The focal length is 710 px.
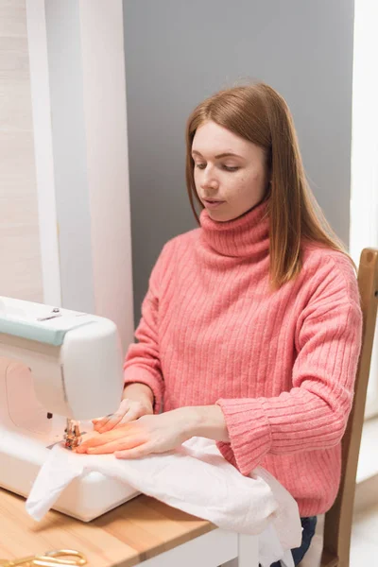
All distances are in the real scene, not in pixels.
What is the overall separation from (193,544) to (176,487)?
7 cm

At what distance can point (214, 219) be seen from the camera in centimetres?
131

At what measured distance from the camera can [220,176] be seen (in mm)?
1250

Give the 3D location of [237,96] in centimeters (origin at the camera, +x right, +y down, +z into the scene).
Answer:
(9, -33, 125)

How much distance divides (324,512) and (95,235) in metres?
0.72

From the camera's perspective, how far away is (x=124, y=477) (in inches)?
37.2

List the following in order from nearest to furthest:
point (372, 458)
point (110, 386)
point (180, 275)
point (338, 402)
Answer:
1. point (110, 386)
2. point (338, 402)
3. point (180, 275)
4. point (372, 458)

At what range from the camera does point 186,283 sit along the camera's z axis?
1.41 meters

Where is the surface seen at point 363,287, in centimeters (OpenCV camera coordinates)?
(33, 1, 133)

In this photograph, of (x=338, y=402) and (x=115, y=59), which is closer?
(x=338, y=402)

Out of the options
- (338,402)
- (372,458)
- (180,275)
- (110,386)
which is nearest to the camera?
(110,386)

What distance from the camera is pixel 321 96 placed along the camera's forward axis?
6.41 feet

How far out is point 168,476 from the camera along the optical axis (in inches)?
37.5

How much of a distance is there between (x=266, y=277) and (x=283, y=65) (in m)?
0.78

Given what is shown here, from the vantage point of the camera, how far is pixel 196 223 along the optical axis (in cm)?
172

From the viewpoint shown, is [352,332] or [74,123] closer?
[352,332]

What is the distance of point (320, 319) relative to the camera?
119cm

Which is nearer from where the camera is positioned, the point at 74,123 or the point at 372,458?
the point at 74,123

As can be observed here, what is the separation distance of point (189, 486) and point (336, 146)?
135 cm

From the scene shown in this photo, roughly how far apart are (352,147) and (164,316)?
121cm

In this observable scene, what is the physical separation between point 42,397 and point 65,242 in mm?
651

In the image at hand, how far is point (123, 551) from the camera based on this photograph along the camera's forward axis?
34.0 inches

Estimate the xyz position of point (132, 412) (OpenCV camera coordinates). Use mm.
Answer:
(-95, 217, 1189)
